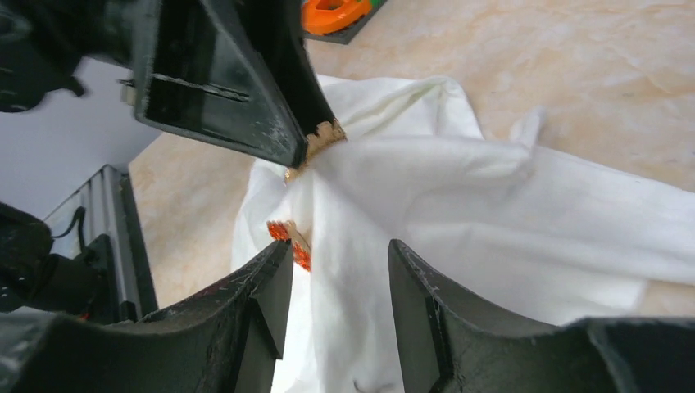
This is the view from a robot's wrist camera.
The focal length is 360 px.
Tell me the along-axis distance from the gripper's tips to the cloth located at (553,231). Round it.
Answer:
2 inches.
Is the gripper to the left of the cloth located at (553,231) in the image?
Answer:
yes
